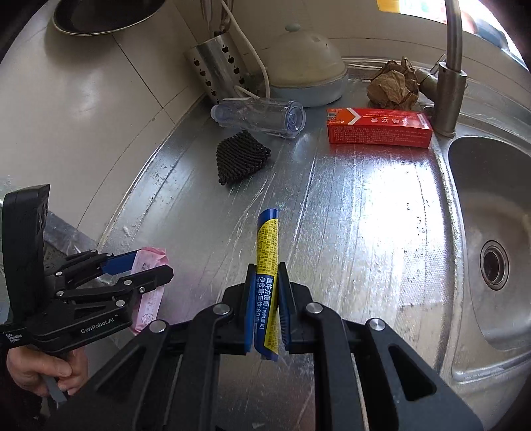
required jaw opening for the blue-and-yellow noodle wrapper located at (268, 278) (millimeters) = 10
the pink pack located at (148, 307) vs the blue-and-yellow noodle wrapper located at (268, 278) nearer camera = blue-and-yellow noodle wrapper
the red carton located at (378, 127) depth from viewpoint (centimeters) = 19.6
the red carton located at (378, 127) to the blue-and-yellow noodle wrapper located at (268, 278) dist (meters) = 0.216
